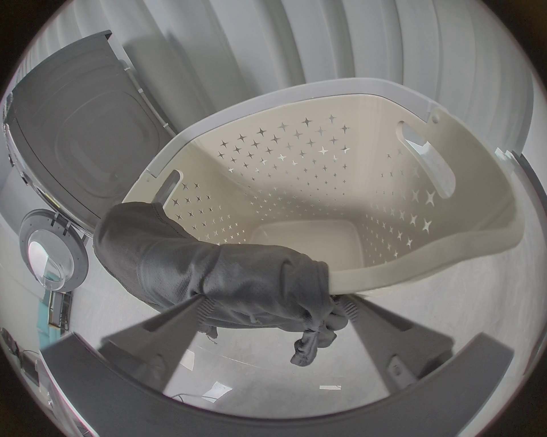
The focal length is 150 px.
(1) What is the distance between the camera and the point at (x=238, y=84)? Reply in plain English.
Solution: Estimated at 42.4 centimeters.
(2) distance camera the cloth at pixel (x=228, y=279)
Reply in plain English.
Solution: 8.5 centimeters from the camera.
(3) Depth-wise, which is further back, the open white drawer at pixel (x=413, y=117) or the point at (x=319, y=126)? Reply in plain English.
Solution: I don't see the open white drawer anywhere in the frame.
